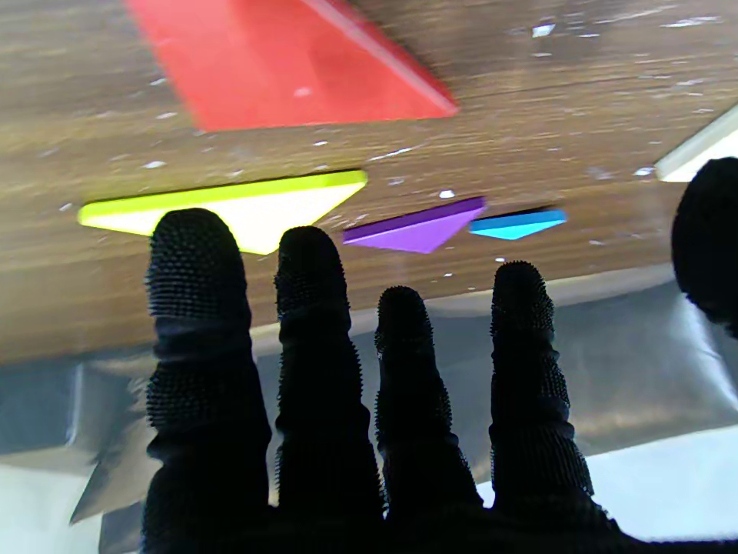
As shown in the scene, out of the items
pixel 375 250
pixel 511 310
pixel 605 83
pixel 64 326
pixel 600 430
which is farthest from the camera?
pixel 600 430

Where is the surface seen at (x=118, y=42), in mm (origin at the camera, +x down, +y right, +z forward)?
(-70, -74, 129)

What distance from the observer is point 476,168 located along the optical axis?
0.736 feet

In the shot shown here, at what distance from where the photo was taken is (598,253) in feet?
1.353

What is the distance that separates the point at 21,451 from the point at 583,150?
65.8 centimetres

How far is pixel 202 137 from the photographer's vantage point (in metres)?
0.175

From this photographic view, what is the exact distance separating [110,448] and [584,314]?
0.608 metres

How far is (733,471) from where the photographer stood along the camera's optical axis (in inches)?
18.45

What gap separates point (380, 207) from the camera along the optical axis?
25.3 centimetres

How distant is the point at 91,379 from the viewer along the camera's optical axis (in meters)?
0.543

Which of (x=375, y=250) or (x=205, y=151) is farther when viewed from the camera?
(x=375, y=250)

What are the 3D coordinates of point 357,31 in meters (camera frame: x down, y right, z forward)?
(-0.074, -0.003, 0.126)

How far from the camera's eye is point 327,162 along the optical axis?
0.204 m

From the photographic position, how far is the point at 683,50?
0.518 ft

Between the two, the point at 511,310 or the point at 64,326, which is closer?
the point at 511,310

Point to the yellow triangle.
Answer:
(231,211)

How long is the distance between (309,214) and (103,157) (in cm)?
9.7

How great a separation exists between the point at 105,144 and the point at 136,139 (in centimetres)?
1.2
